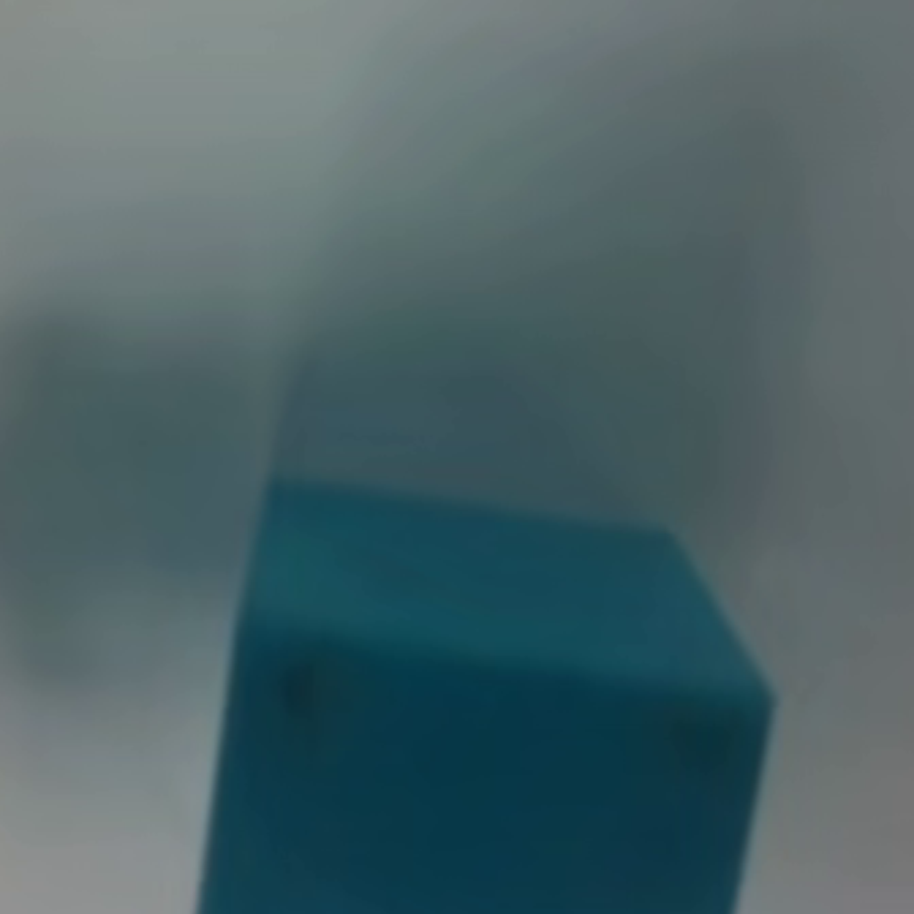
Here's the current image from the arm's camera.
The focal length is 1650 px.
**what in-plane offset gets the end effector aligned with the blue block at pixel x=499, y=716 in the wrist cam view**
In the wrist camera view, aligning the jaws with the blue block at pixel x=499, y=716 takes a move of 0.4 in to the right and 0.1 in up.

